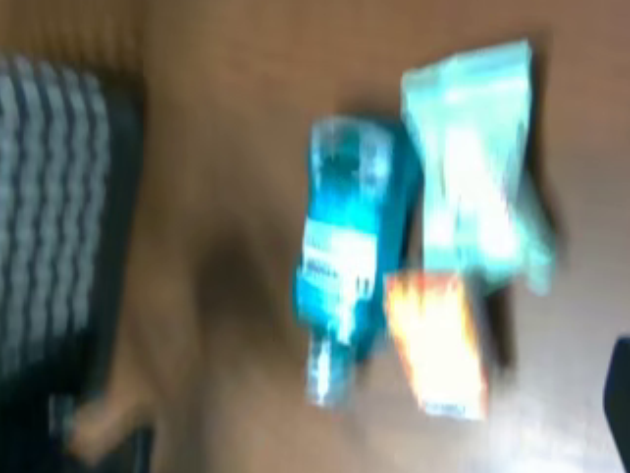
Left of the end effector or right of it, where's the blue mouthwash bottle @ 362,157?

right

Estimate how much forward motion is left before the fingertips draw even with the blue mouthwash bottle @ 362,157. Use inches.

12

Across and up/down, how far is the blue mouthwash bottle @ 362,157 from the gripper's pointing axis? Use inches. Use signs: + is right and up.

[2, -3]

